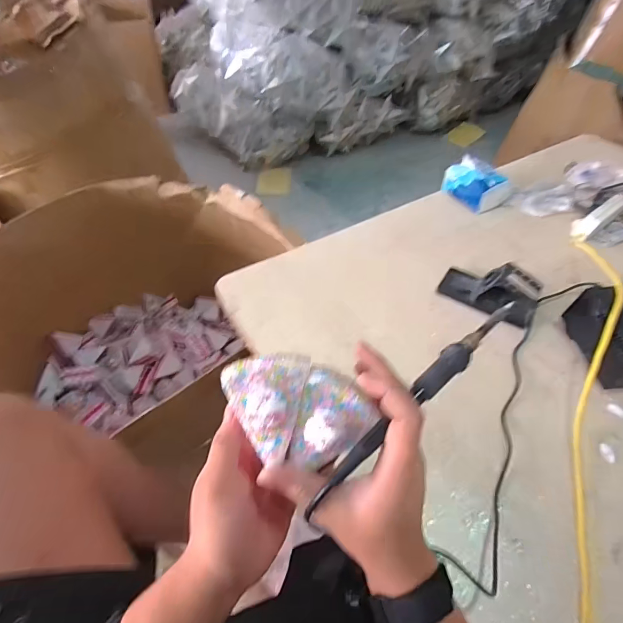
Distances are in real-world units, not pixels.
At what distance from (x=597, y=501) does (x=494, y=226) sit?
0.57 metres

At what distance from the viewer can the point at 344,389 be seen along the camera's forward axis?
30.1cm

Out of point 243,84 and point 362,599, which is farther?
point 243,84

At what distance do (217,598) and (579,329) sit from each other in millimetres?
647

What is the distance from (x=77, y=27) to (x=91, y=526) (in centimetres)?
146.1

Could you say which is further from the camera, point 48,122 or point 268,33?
point 268,33

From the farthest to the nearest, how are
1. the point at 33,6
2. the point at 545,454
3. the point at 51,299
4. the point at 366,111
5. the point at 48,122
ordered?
the point at 366,111
the point at 33,6
the point at 48,122
the point at 51,299
the point at 545,454

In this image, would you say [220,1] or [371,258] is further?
[220,1]

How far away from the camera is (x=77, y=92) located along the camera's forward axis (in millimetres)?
1309

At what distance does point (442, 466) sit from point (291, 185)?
6.633 ft

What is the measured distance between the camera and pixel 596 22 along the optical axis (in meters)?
1.65

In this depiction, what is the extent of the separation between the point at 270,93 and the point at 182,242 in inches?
45.71

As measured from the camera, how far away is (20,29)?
5.617 ft

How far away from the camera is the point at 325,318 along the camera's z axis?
71.6 cm

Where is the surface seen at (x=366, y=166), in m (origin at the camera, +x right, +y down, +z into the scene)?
(0.345, -0.903, 2.486)

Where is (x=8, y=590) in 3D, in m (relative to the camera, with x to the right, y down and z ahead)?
(-0.249, 0.229, 0.327)

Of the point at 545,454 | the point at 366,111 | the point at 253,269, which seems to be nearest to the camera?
the point at 545,454

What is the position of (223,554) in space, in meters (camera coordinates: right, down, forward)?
(-0.061, 0.170, 0.278)

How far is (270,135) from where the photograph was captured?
2179 millimetres

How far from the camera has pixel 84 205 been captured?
1.08m

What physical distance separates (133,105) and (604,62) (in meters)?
2.08

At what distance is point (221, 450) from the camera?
0.30 meters

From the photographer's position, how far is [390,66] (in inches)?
87.87
